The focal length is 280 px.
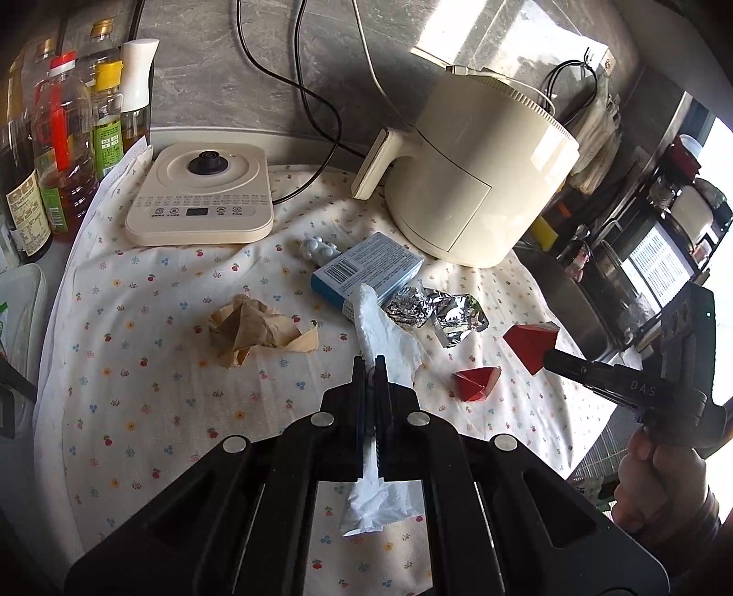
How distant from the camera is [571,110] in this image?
455 millimetres

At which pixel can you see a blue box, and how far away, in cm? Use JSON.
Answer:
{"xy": [367, 268], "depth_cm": 27.7}

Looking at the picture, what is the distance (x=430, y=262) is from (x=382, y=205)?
0.119 metres

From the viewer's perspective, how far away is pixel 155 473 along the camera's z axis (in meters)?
0.120

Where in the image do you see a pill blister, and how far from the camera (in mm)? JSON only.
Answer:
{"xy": [319, 249], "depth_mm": 287}

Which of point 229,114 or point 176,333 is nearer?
point 176,333

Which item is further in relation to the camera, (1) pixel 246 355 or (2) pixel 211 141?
(2) pixel 211 141

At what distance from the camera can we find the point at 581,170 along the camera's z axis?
1.752 feet

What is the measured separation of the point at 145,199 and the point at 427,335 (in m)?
0.353

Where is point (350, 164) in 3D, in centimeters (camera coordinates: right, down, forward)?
(-2.7, -22.5, 45.6)

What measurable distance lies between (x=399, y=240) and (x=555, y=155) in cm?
24.3

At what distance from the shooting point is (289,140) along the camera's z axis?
0.401m

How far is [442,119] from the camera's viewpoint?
294 millimetres

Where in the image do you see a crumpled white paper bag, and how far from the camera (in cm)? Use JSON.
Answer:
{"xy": [383, 337], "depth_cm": 14.3}

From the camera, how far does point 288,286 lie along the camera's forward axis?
0.267 m

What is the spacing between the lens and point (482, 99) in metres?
0.239

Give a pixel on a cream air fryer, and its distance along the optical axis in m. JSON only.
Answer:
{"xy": [477, 179], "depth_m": 0.290}

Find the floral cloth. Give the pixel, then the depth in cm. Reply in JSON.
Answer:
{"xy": [161, 367], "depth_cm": 17.0}

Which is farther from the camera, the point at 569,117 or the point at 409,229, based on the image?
the point at 569,117

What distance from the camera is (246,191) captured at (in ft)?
0.976

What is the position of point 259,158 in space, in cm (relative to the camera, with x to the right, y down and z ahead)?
(-15.6, -19.7, 35.7)

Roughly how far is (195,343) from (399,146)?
319 millimetres
